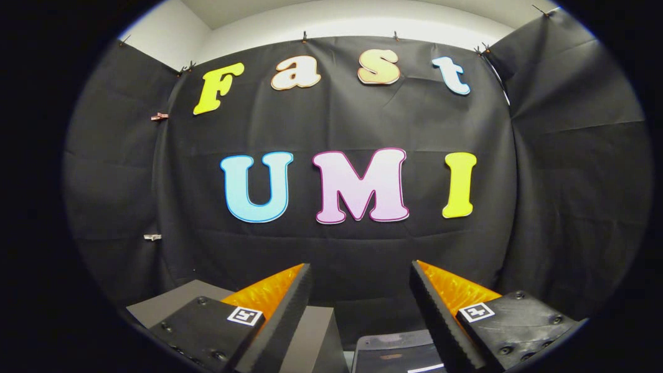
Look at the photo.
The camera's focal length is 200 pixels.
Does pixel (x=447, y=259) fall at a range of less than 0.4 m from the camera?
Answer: No.
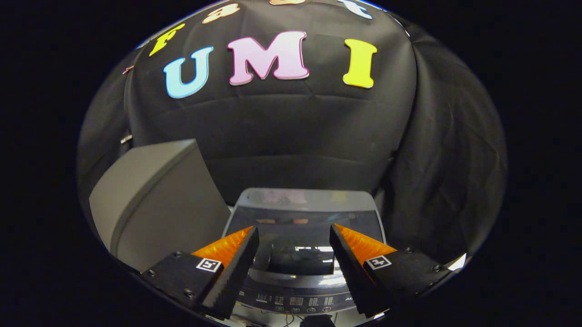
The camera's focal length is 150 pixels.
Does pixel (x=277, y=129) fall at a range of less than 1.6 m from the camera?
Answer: Yes.
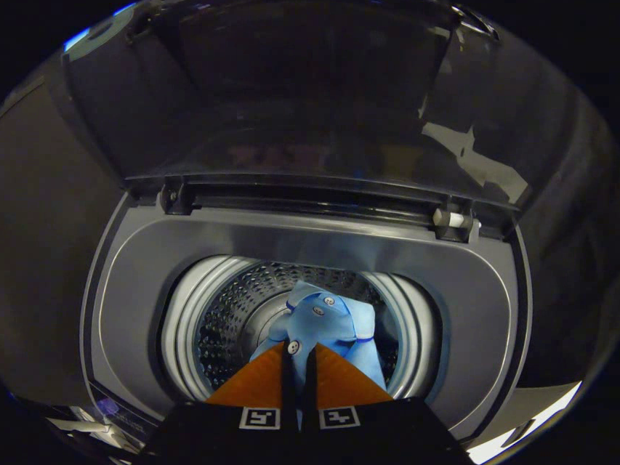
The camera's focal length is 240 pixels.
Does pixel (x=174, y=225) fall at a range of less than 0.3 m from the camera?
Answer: Yes.
